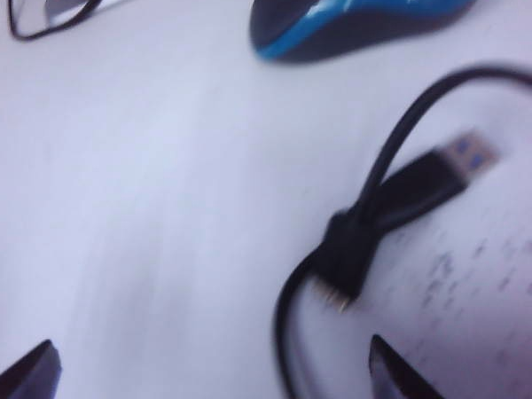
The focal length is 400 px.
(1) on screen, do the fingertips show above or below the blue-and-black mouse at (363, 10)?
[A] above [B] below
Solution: [B] below
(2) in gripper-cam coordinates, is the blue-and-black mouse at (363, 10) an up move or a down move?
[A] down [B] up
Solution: [B] up
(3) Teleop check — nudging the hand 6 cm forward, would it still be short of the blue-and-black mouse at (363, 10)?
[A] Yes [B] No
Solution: [A] Yes
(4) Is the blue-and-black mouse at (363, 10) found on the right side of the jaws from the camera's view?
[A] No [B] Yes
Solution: [B] Yes
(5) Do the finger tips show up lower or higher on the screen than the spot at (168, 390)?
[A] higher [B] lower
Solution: [A] higher
